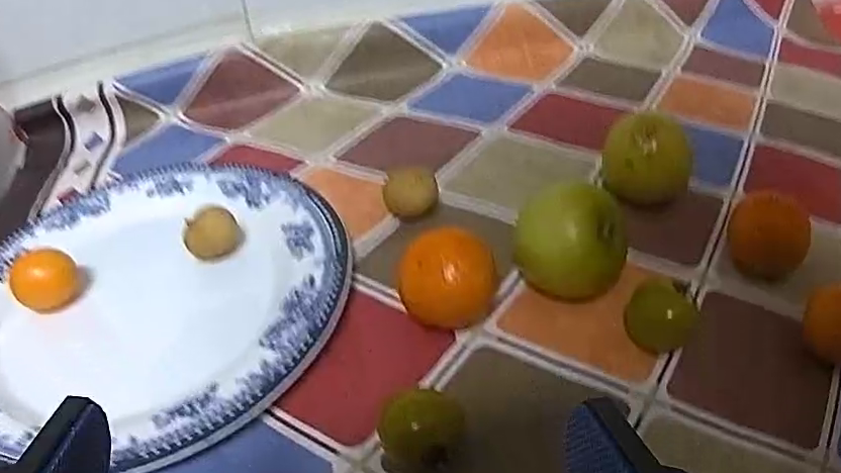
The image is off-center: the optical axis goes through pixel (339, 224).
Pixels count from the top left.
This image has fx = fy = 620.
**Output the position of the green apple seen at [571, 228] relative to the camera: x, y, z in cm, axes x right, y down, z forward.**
(9.1, -0.2, 22.9)

